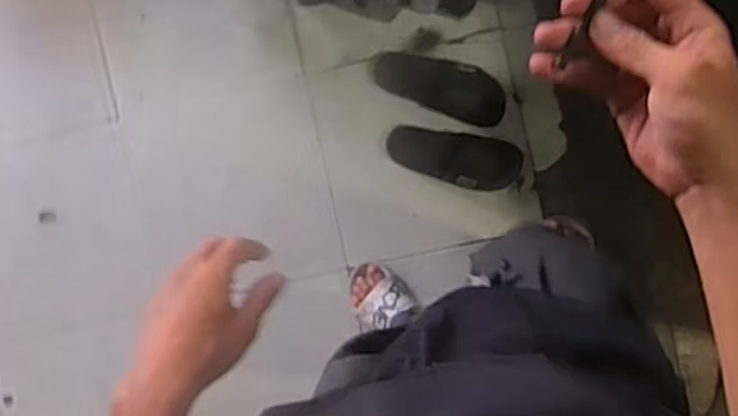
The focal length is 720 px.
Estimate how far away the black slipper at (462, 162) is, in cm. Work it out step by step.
Edge pixels: (386, 145), (521, 170)
True size parallel to the image plane ≈ 25.4 cm
Size in pixels = √((521 - 386)² + (170 - 145)²) = 137 px
Distance from the camera = focal length × true size / size in pixels = 720 × 25.4 / 137 = 133.5 cm
